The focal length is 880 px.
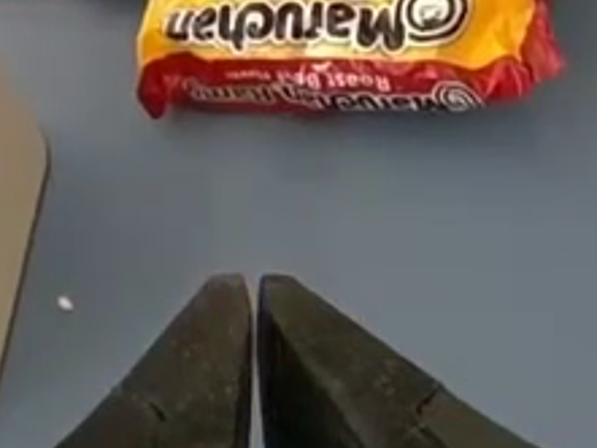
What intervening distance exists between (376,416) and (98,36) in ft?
0.930

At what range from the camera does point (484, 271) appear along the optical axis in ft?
0.842

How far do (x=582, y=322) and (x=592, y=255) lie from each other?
0.020 meters

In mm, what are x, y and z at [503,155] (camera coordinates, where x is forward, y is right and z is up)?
(270, 59, 21)

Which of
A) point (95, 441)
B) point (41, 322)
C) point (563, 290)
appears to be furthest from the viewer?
point (41, 322)

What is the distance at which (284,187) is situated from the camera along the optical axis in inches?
11.11

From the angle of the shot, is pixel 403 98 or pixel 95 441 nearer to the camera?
pixel 95 441

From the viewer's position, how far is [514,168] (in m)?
0.267

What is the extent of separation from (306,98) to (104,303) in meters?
0.092

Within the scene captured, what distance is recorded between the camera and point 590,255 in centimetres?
25.2

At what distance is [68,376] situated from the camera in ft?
0.893

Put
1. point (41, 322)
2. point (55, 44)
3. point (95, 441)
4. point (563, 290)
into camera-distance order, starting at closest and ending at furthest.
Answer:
point (95, 441)
point (563, 290)
point (41, 322)
point (55, 44)

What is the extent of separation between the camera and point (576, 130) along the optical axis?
267mm

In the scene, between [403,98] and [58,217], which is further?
[58,217]

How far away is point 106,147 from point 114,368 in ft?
0.265

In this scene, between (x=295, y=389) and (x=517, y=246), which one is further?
(x=517, y=246)

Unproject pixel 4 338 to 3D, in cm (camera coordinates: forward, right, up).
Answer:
(28.3, -9.8, -3.8)

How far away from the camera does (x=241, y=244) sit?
0.911ft

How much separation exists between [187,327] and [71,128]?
24.0cm

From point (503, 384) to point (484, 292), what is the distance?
0.026 meters

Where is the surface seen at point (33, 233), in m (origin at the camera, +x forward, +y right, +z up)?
(0.298, -0.093, -0.003)

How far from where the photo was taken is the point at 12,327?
0.285m

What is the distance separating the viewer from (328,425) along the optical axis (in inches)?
2.93
